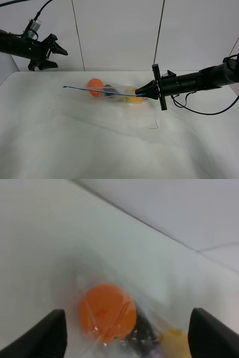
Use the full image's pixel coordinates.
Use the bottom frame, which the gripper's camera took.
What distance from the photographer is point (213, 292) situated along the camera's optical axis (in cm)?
67.4

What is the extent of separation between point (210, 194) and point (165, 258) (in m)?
0.158

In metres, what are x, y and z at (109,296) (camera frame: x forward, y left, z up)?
(0.346, 0.015, -0.044)

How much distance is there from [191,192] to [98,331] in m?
0.287

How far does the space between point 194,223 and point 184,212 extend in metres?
0.051

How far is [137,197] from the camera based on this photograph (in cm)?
43.0

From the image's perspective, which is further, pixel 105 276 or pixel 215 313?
pixel 215 313

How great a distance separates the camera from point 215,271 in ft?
2.280

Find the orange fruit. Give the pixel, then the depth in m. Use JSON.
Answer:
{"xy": [108, 311], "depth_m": 0.336}

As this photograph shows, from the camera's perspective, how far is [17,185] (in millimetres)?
282

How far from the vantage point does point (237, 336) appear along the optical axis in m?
0.088

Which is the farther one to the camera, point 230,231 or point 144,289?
point 230,231

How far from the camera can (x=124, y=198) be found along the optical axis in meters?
0.433

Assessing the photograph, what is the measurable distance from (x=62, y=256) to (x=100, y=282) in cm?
8.2

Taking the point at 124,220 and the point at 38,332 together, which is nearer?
the point at 38,332

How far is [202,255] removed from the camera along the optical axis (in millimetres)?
634

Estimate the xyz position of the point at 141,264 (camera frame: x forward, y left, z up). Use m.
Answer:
(0.447, -0.044, 0.005)

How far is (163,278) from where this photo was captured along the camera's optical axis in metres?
0.500
